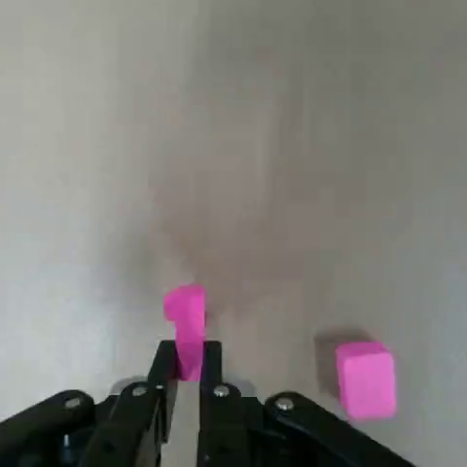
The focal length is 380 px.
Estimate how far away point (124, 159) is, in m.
0.17
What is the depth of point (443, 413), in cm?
19.1
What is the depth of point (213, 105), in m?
0.17
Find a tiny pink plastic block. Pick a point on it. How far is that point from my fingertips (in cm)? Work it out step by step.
Where the fingertips would meet: at (191, 361), depth ≈ 15.6 cm
Tiny pink plastic block: at (367, 374), depth ≈ 17.5 cm
Ahead = object depth − fingertip depth = 17.5 − 15.6 = 1.9 cm
Right of the fingertips ≈ 8.1 cm
Down from the fingertips ≈ 1.2 cm
Straight-line distance = √(ahead² + right² + down²) = √(1.9² + 8.1² + 1.2²) = 8.4 cm
